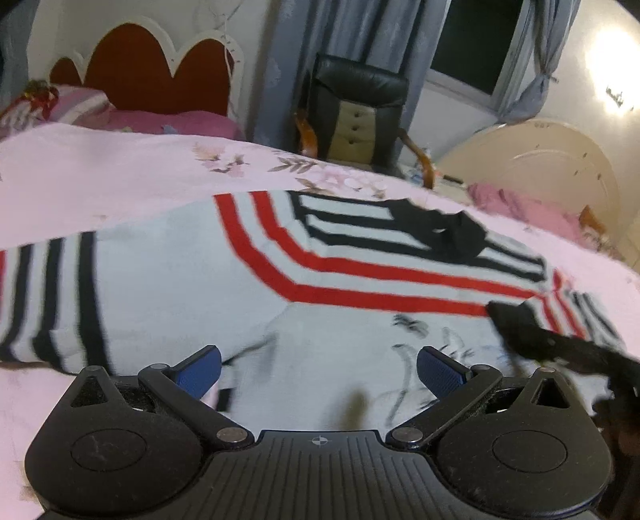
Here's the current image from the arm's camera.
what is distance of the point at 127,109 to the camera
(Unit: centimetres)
Looks like 124.1 centimetres.
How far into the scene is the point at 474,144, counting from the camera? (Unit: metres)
It's about 1.461 metres away.
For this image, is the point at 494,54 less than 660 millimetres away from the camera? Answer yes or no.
No.
